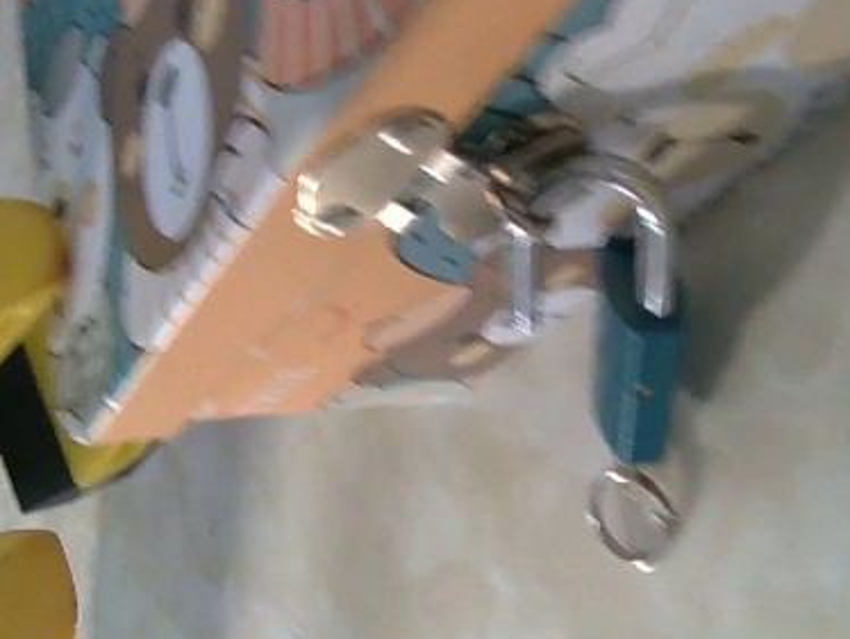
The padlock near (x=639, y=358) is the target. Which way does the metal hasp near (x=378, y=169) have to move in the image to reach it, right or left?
right
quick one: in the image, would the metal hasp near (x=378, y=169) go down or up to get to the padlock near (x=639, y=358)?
down
